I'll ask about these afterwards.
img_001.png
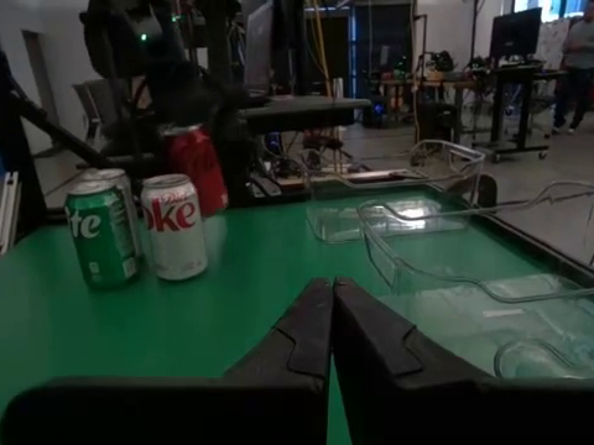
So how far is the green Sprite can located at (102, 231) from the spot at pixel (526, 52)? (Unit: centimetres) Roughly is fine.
482 cm
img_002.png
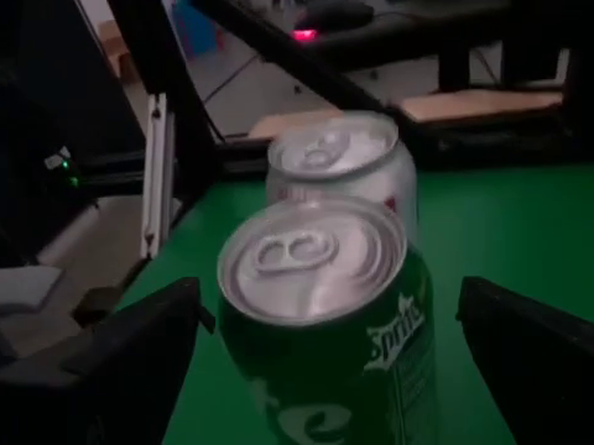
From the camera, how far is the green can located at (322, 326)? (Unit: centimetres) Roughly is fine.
9 cm
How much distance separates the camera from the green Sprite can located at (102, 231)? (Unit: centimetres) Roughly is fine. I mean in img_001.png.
45 cm
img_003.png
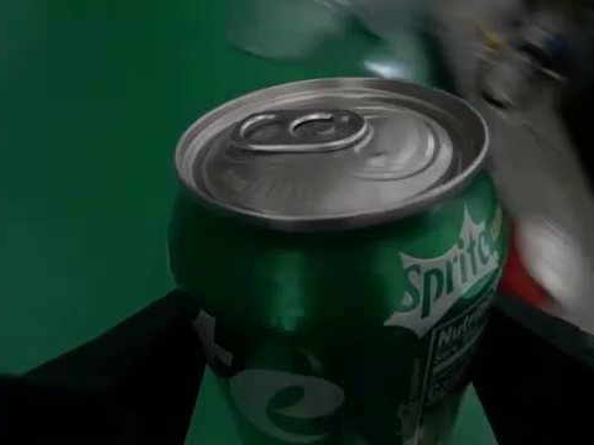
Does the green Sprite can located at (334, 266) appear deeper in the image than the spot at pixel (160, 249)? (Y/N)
N
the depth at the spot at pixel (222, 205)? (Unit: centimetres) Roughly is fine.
7 cm
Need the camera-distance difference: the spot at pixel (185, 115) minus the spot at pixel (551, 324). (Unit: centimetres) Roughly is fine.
26 cm
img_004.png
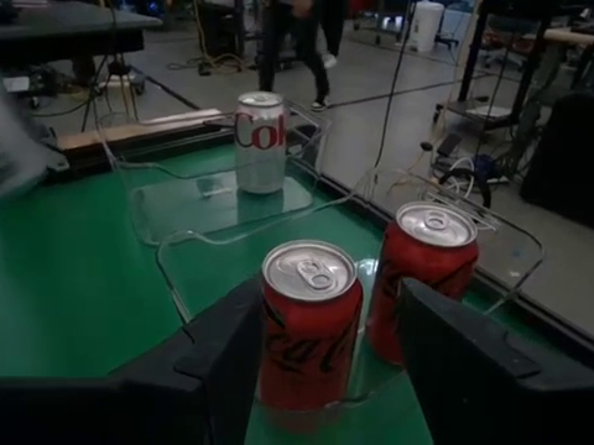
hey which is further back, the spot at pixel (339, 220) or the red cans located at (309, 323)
the spot at pixel (339, 220)
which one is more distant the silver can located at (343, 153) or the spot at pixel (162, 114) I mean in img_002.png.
the spot at pixel (162, 114)
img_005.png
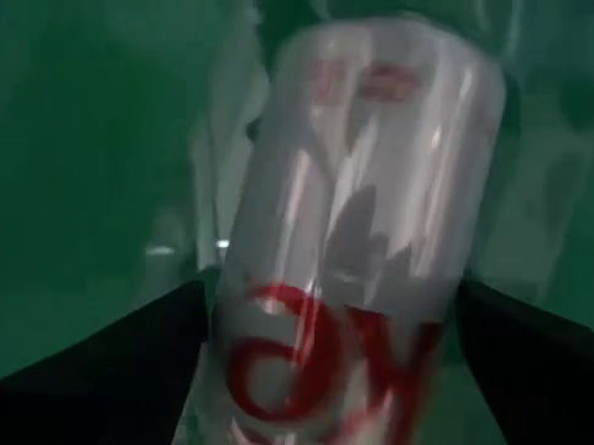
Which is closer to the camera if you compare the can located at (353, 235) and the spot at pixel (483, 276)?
the can located at (353, 235)
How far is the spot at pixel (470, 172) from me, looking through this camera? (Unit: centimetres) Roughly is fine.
10 cm
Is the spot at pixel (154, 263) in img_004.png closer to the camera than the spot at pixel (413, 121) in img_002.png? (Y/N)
N
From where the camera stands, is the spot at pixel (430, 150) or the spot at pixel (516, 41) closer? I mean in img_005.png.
the spot at pixel (430, 150)
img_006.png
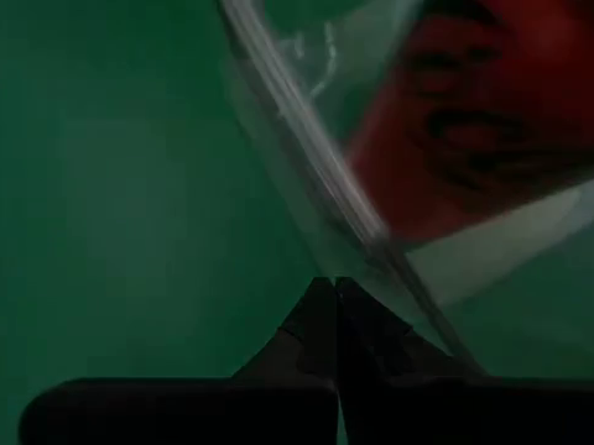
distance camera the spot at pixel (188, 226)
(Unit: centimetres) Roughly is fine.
19 cm
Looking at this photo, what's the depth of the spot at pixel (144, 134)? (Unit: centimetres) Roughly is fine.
19 cm
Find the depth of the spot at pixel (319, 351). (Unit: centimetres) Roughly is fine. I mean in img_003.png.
7 cm
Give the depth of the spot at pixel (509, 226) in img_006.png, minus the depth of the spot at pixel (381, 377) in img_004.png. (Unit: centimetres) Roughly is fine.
-12 cm
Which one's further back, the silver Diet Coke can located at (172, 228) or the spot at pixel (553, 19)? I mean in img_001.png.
the spot at pixel (553, 19)
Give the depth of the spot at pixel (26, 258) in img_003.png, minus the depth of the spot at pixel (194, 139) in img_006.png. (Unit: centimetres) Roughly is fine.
6 cm
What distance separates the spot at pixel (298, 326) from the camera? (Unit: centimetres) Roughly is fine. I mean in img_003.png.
7 cm
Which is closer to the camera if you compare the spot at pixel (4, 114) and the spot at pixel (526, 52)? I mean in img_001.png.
the spot at pixel (4, 114)
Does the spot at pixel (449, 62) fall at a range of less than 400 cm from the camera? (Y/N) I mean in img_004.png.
N
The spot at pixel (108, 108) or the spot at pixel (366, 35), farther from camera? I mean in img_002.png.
the spot at pixel (108, 108)
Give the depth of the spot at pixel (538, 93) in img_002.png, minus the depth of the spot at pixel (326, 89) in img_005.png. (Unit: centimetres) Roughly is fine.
31 cm
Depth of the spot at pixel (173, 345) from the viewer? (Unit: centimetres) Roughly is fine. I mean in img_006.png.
17 cm
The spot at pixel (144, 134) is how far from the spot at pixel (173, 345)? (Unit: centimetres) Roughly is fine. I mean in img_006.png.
10 cm
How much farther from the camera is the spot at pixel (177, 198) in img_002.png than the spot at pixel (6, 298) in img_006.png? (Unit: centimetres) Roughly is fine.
25 cm
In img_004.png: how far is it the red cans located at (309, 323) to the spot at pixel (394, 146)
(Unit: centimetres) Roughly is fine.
279 cm
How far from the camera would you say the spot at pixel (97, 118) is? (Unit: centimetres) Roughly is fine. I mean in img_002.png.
182 cm
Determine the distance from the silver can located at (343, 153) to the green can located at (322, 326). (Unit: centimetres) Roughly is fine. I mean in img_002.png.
9 cm
